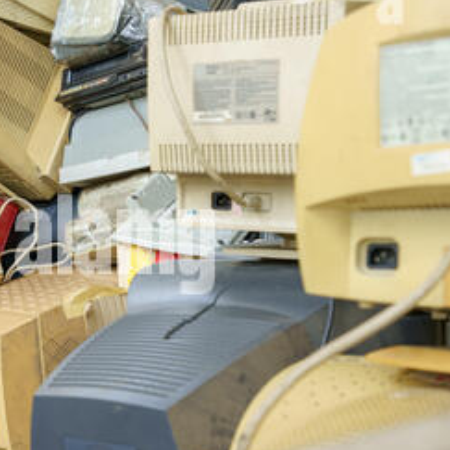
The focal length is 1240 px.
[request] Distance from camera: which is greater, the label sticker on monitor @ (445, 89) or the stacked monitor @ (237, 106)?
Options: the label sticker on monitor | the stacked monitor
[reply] the stacked monitor
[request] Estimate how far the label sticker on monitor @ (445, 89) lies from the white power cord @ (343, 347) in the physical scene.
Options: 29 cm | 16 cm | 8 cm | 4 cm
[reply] 29 cm
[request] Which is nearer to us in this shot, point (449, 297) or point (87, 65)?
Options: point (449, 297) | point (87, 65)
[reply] point (449, 297)
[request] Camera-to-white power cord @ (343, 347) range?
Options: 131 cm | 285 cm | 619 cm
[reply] 131 cm
